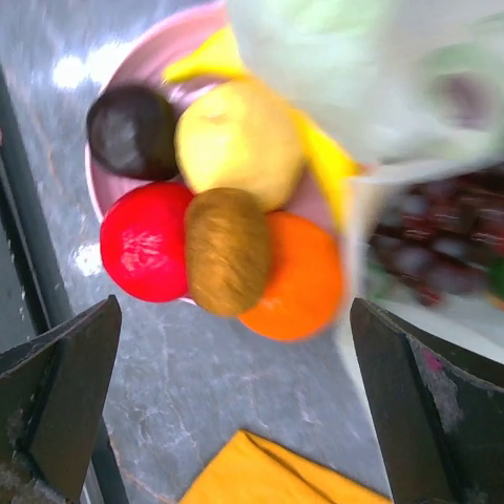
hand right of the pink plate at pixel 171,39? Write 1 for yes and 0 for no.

1

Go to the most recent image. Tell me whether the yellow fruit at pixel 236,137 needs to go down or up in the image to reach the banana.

Up

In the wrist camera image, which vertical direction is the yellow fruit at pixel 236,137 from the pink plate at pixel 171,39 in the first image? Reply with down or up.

Down

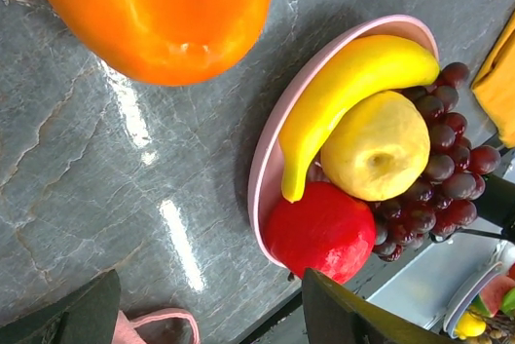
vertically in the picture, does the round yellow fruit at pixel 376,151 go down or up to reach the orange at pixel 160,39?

Up

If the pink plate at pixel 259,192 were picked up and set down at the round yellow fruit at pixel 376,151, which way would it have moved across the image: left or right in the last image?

Right

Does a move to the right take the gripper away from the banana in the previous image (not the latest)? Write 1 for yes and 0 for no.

1

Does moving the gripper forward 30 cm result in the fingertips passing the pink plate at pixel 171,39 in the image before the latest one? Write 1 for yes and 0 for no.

1

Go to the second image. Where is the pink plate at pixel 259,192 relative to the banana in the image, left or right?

Left

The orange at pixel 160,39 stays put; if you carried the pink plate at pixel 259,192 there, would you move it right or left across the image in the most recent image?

Left

